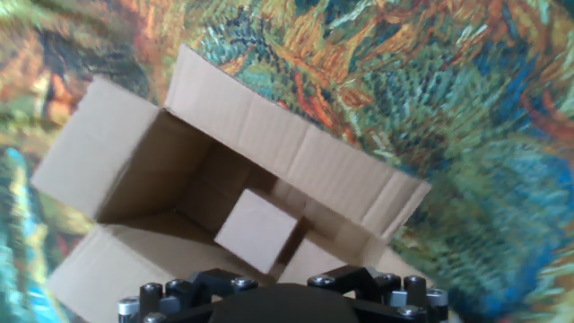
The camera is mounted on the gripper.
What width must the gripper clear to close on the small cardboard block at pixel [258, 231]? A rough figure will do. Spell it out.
six centimetres
